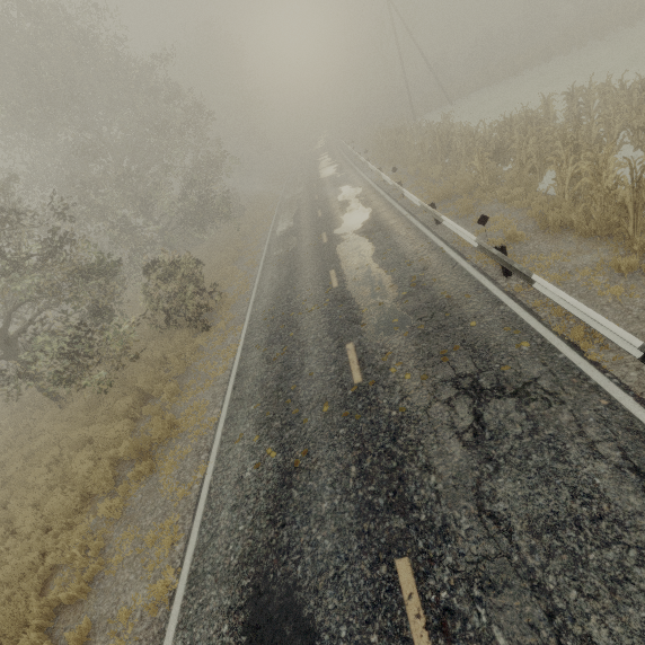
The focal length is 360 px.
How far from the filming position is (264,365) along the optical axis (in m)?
10.1

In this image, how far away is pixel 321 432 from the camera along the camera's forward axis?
7054mm

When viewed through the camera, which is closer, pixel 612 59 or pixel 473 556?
pixel 473 556

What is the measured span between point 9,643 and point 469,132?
21866 millimetres

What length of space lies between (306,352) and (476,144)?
537 inches

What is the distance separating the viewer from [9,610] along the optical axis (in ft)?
22.5

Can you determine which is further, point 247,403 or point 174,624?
point 247,403

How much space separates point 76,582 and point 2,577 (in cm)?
278

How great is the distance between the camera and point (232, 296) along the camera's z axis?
1692 centimetres

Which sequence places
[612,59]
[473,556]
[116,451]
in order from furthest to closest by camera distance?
[612,59], [116,451], [473,556]

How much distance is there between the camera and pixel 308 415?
7.62m

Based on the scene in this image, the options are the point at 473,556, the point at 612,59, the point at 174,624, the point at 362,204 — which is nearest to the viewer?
the point at 473,556

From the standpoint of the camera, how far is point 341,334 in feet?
31.6

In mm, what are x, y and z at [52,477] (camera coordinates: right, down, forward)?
(-7675, 4389, 10008)

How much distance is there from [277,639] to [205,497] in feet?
10.3

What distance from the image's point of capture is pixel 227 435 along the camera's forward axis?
8.37 m

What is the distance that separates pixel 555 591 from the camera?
3865 mm

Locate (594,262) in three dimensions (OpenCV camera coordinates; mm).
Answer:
(5977, -1337, 8154)

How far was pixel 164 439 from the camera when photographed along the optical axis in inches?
375

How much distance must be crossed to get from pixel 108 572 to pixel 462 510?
6.65 m

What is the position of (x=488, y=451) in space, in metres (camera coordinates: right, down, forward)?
(2.41, 1.88, 5.38)
